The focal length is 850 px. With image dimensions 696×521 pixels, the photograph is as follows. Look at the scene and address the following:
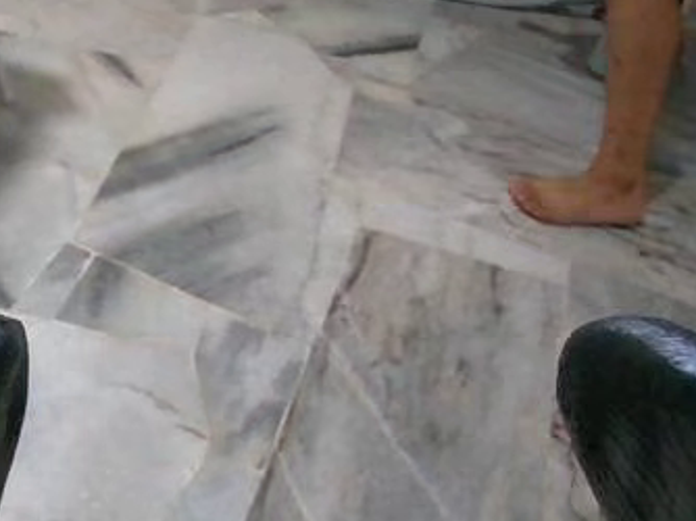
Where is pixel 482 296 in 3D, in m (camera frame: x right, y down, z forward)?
(0.181, 0.051, 1.188)

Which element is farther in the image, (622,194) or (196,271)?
(622,194)

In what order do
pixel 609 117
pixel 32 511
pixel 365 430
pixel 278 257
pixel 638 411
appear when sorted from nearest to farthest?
pixel 638 411 < pixel 32 511 < pixel 365 430 < pixel 278 257 < pixel 609 117

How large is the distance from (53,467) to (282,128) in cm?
68.8

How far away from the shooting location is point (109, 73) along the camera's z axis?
1353mm

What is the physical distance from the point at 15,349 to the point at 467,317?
1077 mm

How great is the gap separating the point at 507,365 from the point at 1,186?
71.9cm

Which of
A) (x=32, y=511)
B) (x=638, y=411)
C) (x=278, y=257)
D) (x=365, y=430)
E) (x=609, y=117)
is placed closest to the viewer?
(x=638, y=411)

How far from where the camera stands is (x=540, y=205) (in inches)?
52.53

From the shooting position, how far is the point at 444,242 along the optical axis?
4.097 ft

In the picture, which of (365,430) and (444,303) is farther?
(444,303)

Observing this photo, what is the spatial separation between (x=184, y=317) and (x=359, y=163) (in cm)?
43.0

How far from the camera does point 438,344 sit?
43.60 inches

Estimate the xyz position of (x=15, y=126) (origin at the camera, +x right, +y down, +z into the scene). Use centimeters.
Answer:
(-49.3, -20.0, 121.3)

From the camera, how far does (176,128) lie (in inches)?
50.95

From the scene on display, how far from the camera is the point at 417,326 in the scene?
1122 mm

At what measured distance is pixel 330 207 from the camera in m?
1.243

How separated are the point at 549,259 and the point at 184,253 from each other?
533 mm

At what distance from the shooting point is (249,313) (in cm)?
106.7

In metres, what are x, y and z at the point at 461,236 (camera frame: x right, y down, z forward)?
(0.162, -0.033, 1.265)

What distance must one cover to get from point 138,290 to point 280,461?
0.957 feet

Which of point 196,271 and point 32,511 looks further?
point 196,271

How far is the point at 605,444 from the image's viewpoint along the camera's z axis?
0.096 m
